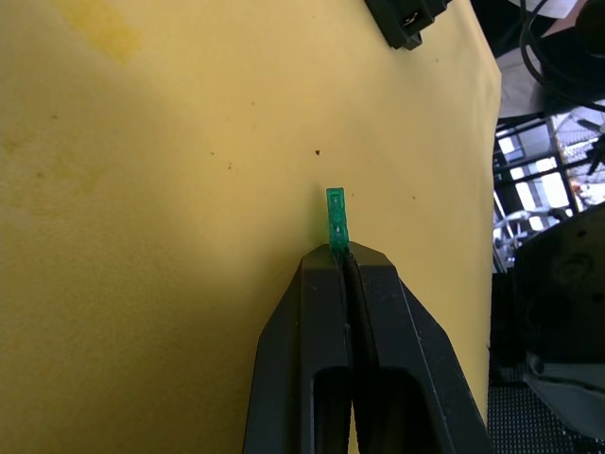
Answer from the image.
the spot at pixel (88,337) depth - 5.9 centimeters
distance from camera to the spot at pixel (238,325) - 7.8 centimeters
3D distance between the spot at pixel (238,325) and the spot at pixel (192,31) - 7.0 centimeters
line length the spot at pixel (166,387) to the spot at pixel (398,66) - 18.7 centimeters
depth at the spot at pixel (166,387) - 6.6 centimeters
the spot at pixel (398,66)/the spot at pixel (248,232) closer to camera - The spot at pixel (248,232)
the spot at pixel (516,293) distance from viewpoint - 28.1 centimeters
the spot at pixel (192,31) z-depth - 9.0 centimeters
